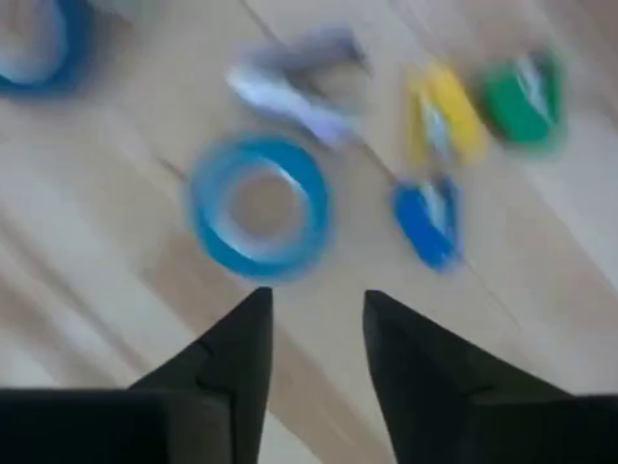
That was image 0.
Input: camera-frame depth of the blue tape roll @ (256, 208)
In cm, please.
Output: 20.3
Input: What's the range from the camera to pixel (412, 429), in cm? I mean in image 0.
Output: 7.7
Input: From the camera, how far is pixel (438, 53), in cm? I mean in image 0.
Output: 18.1
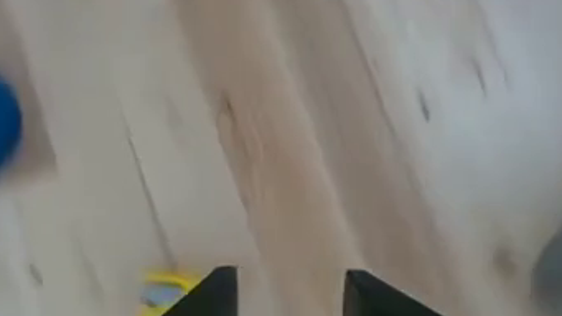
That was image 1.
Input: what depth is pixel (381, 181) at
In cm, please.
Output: 25.0
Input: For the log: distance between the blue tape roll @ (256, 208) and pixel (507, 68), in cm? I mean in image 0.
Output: 12.1
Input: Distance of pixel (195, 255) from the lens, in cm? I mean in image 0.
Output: 21.1
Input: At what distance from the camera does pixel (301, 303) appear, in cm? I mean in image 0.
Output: 21.5
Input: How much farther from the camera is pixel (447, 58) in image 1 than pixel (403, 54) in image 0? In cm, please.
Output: 6.8
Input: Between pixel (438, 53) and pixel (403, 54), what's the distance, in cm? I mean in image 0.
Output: 1.4
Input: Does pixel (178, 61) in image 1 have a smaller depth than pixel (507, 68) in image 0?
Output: No
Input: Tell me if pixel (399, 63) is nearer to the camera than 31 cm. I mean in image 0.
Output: Yes
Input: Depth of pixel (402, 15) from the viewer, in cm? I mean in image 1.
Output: 25.4
